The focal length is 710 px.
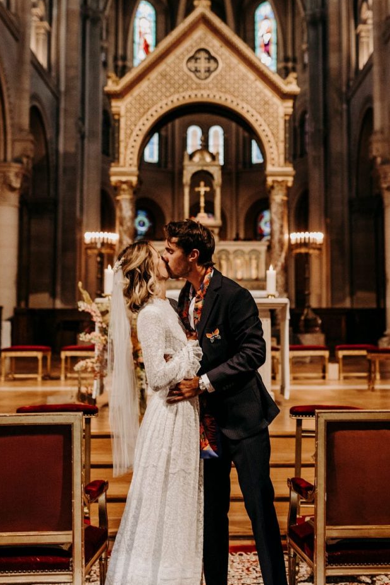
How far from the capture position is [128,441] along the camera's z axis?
318 cm

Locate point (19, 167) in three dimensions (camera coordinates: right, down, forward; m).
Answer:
(-3.42, -2.43, 13.91)

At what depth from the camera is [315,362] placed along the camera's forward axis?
13.1m

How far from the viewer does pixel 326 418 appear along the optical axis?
8.99ft

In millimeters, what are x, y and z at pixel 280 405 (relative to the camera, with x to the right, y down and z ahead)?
(821, 1090, 6857)

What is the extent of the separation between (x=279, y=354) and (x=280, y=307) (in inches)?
57.9

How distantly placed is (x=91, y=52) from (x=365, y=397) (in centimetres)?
1588

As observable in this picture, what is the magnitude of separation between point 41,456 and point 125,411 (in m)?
0.51

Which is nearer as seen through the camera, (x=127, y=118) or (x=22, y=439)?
(x=22, y=439)

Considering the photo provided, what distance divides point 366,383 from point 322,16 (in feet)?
45.8

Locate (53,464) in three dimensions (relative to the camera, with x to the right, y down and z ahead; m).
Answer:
(-0.54, 0.66, 2.76)

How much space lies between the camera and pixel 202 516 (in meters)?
2.91

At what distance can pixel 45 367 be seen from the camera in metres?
11.6

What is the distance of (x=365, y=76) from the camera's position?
1665cm

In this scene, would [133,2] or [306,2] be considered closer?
[306,2]

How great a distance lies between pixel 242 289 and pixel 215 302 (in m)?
0.12

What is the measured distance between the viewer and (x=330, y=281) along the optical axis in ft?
60.2

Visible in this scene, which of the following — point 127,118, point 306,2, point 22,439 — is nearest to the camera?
point 22,439

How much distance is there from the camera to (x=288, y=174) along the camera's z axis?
11.7 m

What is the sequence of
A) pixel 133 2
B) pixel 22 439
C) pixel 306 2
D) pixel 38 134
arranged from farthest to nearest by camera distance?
pixel 133 2 > pixel 306 2 > pixel 38 134 > pixel 22 439

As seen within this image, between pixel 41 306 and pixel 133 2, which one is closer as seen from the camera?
pixel 41 306

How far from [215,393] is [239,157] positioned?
81.2ft

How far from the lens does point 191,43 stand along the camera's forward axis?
39.2ft
